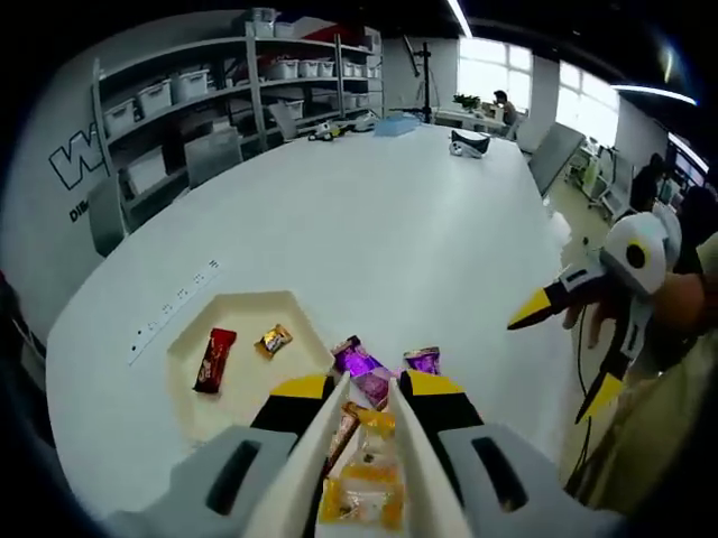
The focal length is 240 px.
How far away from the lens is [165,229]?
0.526 meters

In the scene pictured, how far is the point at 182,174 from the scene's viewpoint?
56.70 inches

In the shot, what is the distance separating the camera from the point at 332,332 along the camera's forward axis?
11.01 inches

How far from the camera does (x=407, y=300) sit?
0.310 m

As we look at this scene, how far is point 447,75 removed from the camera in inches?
138.35

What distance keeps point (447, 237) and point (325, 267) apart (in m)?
0.223

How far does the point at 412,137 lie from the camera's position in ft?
3.440

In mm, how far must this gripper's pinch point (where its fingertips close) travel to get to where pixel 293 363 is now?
151

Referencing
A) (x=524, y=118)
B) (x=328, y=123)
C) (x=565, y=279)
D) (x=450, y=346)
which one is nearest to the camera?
(x=565, y=279)

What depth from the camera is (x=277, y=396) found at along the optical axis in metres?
0.079

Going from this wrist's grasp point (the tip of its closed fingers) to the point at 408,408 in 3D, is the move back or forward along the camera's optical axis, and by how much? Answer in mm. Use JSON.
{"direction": "back", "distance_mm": 52}

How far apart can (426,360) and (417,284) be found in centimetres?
12.5

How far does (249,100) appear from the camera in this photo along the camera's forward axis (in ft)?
6.606

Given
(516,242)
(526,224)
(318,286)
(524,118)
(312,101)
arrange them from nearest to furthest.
(318,286) → (516,242) → (526,224) → (312,101) → (524,118)

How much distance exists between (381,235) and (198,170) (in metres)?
1.700

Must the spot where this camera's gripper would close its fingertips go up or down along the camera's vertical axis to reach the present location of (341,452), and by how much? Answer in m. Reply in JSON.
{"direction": "down", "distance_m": 0.123}

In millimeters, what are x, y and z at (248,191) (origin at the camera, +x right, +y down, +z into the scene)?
(-350, -236, 630)

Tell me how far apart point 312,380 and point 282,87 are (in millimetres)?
3440

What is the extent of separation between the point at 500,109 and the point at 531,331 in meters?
3.619

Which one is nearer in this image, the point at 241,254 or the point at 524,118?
the point at 241,254

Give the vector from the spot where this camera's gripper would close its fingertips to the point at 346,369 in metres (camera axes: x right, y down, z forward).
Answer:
(-0.016, 0.053, 0.104)

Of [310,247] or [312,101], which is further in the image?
[312,101]

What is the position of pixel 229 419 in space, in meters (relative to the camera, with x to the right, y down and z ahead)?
(-0.146, 0.163, 0.187)

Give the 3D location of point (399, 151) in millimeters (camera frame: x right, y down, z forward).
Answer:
(140, -456, 837)

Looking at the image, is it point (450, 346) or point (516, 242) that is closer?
point (450, 346)

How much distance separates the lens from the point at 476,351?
0.247m

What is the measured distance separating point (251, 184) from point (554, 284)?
79.4cm
